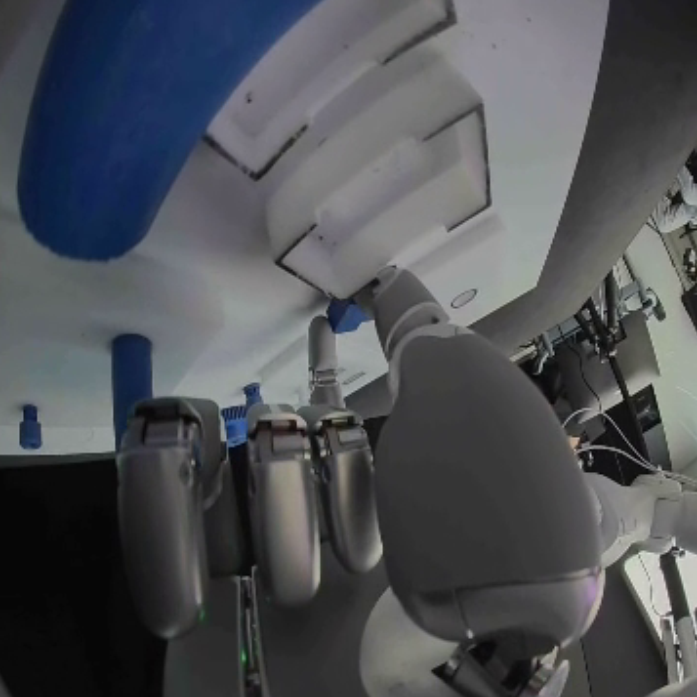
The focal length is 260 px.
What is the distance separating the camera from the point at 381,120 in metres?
0.06

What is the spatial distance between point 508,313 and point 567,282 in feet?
0.32

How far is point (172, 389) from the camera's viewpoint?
149mm

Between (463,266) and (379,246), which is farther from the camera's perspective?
(463,266)

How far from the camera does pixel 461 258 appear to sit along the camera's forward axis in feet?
0.44

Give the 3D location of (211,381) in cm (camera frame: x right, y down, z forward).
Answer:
(-9.4, 1.7, 16.8)

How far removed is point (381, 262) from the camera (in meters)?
0.10

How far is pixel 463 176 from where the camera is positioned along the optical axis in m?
0.08

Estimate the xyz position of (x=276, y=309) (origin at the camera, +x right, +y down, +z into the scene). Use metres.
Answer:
(-0.037, -0.016, 0.134)

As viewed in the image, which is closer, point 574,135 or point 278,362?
point 574,135

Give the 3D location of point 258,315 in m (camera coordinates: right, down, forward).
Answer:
(-0.046, -0.014, 0.131)

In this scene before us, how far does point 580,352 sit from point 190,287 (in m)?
1.69

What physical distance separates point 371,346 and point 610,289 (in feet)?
2.51

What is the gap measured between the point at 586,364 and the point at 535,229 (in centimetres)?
150.9

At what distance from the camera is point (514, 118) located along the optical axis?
70 millimetres

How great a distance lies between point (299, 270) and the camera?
85mm

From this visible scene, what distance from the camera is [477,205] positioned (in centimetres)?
8.1

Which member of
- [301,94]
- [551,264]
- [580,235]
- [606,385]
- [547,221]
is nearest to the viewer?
[301,94]

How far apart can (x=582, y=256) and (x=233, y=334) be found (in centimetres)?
33.6

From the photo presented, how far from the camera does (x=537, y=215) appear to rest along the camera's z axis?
0.411ft

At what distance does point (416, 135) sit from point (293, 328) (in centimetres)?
11.6

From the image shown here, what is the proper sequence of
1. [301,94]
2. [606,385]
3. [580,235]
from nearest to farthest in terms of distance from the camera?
[301,94] < [580,235] < [606,385]

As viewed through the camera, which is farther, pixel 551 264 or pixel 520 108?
pixel 551 264
